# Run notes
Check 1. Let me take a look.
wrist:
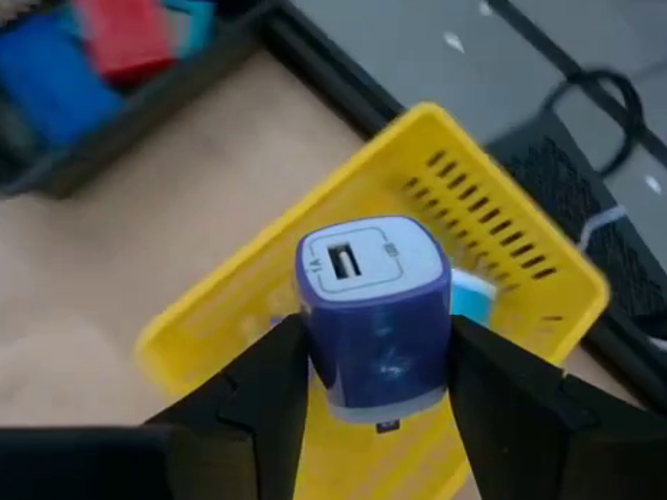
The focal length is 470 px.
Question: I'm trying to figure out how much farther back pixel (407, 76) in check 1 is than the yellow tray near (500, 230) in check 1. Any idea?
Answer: Roughly 101.2cm

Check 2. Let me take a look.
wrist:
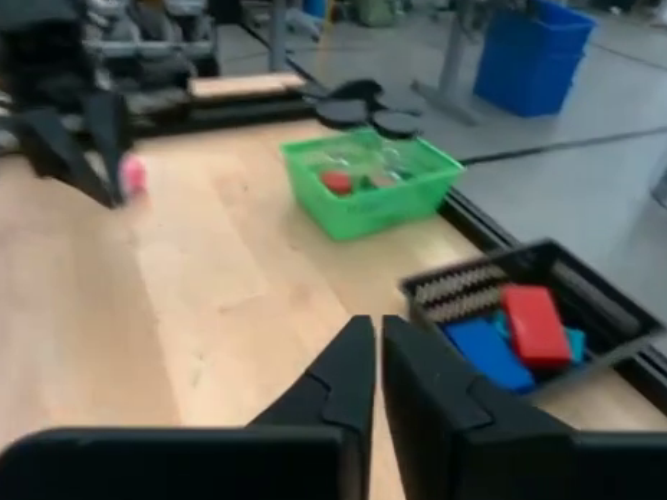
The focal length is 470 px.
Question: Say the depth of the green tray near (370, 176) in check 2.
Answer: Roughly 47.2cm

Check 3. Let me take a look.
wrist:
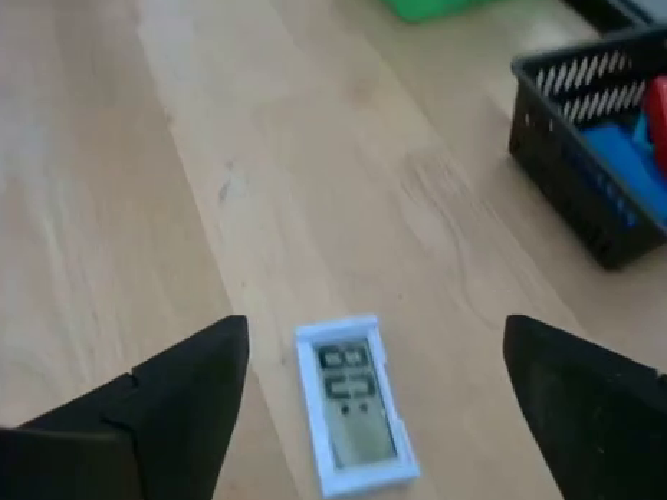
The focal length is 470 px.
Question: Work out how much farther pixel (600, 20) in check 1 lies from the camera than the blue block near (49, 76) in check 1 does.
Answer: Roughly 123.9cm

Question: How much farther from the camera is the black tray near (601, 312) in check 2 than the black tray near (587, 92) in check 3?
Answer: 10.0cm

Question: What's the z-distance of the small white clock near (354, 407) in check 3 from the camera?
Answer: Roughly 17.4cm

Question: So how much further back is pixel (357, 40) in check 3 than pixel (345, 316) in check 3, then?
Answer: Roughly 10.4cm

